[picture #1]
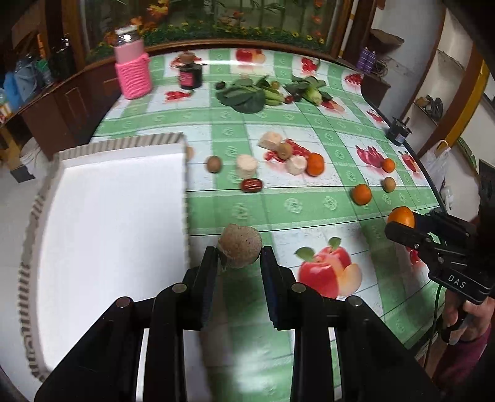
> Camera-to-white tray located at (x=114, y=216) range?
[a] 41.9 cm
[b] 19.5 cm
[b] 19.5 cm
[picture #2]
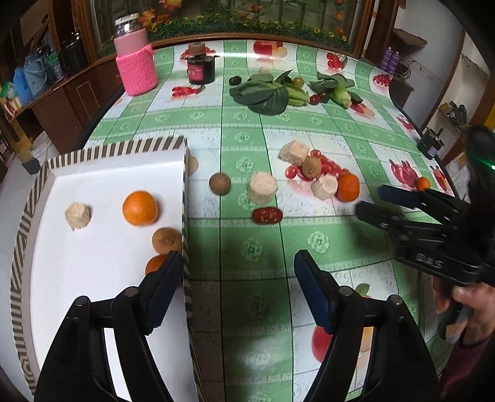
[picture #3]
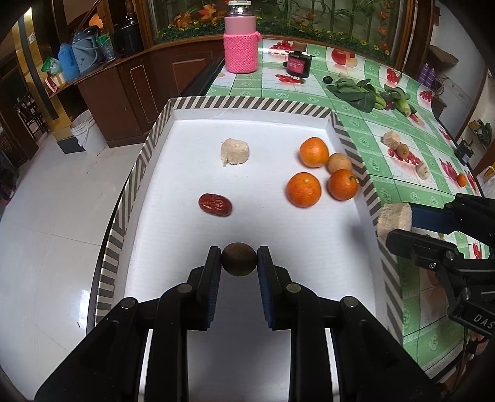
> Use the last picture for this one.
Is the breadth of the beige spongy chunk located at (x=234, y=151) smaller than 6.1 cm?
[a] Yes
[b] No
[a] Yes
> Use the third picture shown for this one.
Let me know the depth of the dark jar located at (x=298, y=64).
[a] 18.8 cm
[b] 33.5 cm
[b] 33.5 cm
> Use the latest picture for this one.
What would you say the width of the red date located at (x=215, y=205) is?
1.7 cm
